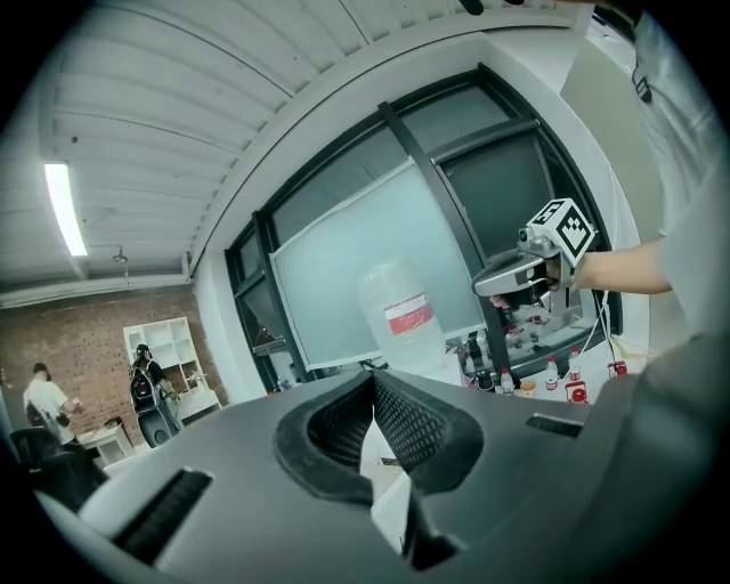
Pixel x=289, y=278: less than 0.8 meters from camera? No.
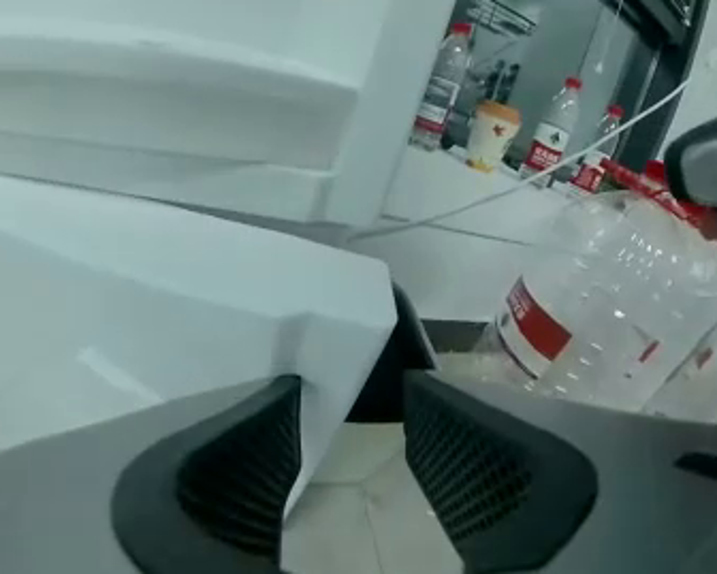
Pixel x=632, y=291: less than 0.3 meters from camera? No.
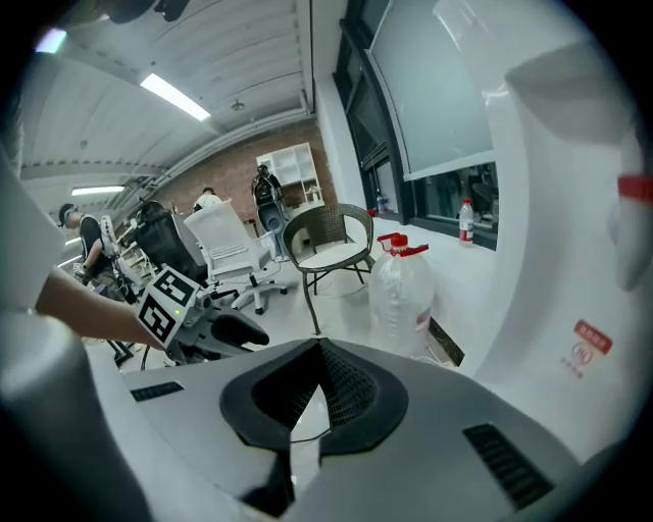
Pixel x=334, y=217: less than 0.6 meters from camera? No.
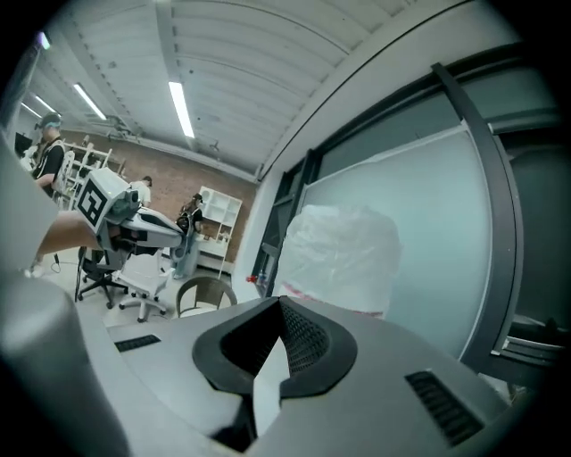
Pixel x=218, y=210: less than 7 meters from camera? Yes.
